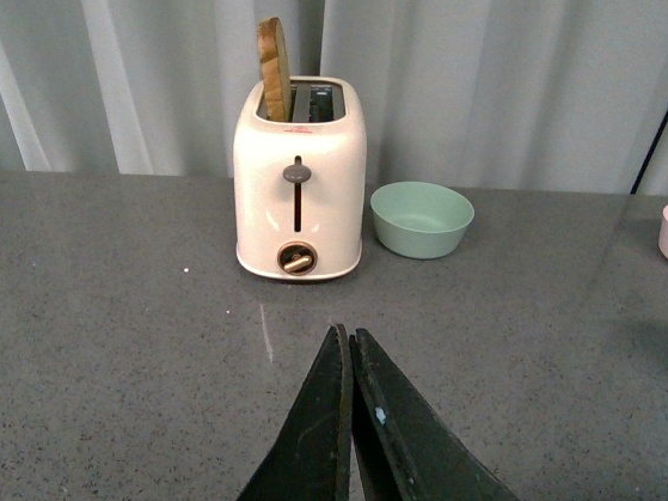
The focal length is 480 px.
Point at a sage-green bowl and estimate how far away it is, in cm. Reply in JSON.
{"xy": [423, 219], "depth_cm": 61.4}
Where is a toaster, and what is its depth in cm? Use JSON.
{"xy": [300, 167], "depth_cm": 40.7}
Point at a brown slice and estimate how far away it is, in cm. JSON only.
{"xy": [271, 44], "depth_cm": 44.7}
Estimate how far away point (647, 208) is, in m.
0.67
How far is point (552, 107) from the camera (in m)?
0.65
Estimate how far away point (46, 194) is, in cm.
68.1
